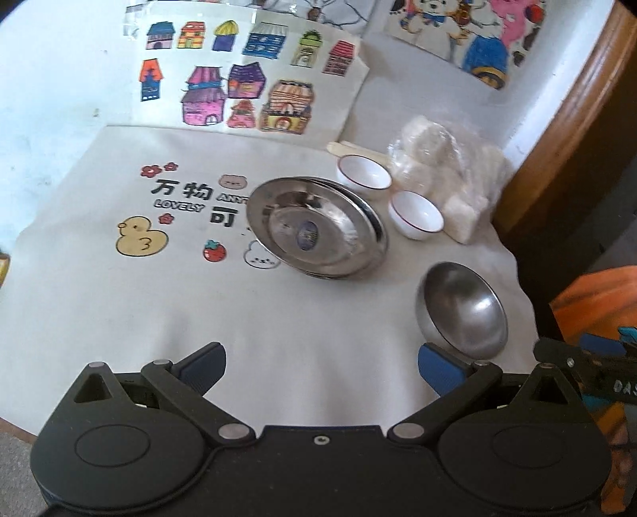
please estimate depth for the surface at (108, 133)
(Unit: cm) 38.9 cm.
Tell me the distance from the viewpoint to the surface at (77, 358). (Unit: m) 0.200 m.
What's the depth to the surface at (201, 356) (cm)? 10.7 cm.
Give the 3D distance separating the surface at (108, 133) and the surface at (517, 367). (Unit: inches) 30.2 in.
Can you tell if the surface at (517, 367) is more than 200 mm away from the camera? Yep.
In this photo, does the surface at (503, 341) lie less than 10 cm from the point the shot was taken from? Nope.
